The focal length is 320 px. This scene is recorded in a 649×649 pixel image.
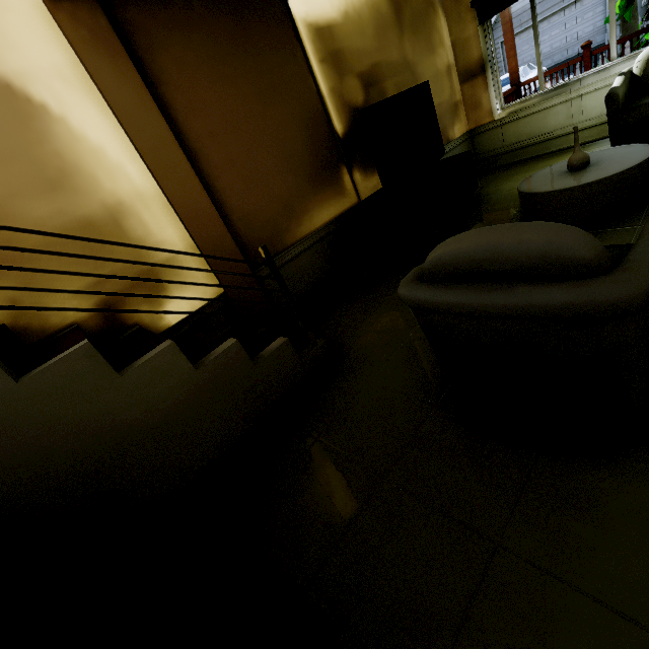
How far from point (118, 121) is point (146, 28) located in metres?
0.74

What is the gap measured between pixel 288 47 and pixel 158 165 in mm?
1831

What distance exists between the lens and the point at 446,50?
15.4 ft

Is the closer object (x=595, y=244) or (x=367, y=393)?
(x=595, y=244)

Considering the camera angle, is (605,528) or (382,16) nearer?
(605,528)

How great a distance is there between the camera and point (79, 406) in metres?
1.48

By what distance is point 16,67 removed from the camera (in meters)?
1.96

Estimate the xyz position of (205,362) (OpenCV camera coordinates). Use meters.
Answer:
(-0.68, 0.22, 1.85)

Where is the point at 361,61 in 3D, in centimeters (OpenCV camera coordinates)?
(42, -299, 369)

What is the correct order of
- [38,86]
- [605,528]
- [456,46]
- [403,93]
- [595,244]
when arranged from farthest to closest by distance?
[456,46] > [403,93] > [38,86] > [605,528] > [595,244]

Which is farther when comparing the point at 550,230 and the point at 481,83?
the point at 481,83

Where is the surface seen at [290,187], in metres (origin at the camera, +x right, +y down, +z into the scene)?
(-0.34, -1.37, 3.24)

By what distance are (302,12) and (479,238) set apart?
139 inches

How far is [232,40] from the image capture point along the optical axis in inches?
109

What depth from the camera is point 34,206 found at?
2062 mm

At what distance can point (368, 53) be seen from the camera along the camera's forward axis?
3.75 meters

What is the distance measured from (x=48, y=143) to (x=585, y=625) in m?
3.39

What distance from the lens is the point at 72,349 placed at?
1.47 m

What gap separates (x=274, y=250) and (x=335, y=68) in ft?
6.96

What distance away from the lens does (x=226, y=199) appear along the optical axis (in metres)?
2.84

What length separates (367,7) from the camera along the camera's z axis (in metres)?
3.68

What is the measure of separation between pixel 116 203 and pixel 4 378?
151 centimetres

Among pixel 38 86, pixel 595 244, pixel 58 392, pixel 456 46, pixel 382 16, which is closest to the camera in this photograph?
pixel 595 244
